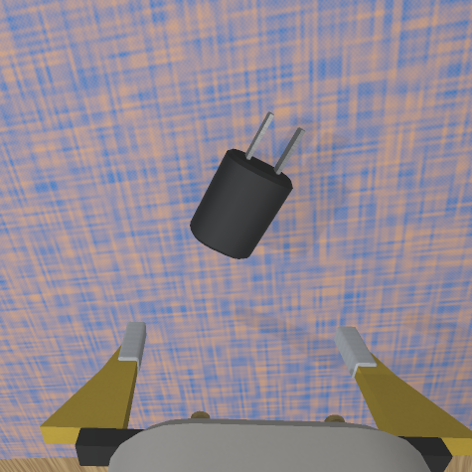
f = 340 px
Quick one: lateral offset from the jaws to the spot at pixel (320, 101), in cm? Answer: right 2.9 centimetres
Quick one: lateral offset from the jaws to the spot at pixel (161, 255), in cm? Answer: left 3.5 centimetres
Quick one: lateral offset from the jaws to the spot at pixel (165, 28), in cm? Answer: left 3.0 centimetres
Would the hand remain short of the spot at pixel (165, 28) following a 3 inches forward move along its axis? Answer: no
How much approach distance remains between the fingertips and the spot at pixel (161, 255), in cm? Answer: 3.6 centimetres
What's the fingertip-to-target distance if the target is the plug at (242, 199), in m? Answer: 0.054 metres
